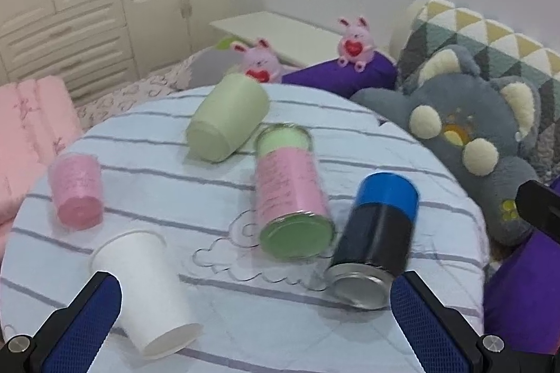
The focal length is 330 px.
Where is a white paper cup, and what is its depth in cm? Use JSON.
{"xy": [156, 318], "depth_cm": 20.0}
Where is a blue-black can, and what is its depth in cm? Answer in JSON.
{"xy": [373, 246], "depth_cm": 22.7}
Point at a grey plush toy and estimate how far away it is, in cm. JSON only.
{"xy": [479, 124], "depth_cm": 65.5}
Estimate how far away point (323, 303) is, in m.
0.26
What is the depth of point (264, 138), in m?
0.34
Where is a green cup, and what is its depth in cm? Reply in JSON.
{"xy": [235, 105], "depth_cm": 38.5}
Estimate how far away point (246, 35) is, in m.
1.46
